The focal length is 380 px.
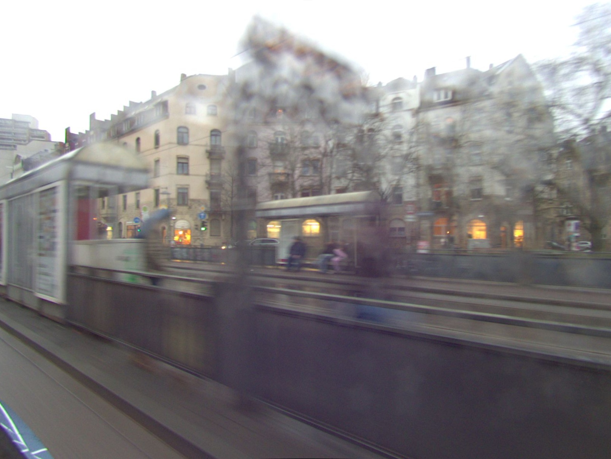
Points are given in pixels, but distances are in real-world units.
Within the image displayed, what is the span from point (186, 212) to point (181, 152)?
265 inches

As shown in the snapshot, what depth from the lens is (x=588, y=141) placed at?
19523mm

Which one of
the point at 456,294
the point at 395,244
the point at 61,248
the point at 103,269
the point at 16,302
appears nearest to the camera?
the point at 395,244

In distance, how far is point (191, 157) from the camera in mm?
44368

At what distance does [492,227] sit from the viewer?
38081 millimetres

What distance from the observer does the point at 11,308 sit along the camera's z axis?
25.2ft

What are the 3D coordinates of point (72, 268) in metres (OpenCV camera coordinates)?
(-3.49, 0.56, 5.75)

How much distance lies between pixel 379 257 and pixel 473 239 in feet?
135

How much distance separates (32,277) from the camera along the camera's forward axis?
7.68 meters

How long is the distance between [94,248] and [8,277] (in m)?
4.59

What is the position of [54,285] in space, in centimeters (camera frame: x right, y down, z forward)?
(-390, 85, 598)

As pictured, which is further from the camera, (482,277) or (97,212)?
(482,277)

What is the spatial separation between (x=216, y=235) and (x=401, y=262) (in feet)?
4.84

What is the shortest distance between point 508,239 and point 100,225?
40.4m

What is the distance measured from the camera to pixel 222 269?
56.1 ft

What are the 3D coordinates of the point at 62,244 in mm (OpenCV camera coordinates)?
(-3748, 226, 5920)

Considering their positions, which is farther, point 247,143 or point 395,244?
point 247,143

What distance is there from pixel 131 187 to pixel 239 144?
210 inches

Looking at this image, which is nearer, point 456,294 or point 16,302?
point 16,302

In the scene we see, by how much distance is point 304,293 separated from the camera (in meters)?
14.8

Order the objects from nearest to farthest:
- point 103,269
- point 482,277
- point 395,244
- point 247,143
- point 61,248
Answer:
1. point 395,244
2. point 247,143
3. point 103,269
4. point 61,248
5. point 482,277

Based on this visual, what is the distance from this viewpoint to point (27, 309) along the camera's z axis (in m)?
7.50

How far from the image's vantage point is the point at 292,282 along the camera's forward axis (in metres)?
13.1
